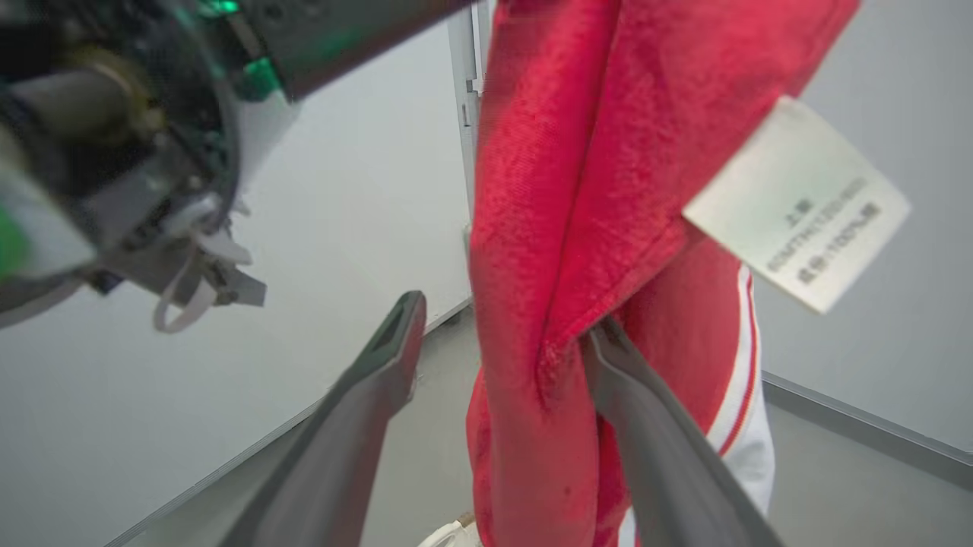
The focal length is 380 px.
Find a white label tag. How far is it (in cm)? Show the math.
Position in the image: (799, 206)
Opposite edges: (737, 153), (866, 266)
Apparent size = √((866 - 737)² + (266 - 153)²) = 171 px
Physical size ≈ 2.8 cm
Distance from the camera = focal length · physical size / apparent size = 380 · 2.8 / 171 = 6.2 cm
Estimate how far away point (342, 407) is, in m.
0.072
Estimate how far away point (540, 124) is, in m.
0.080
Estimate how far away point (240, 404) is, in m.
0.522
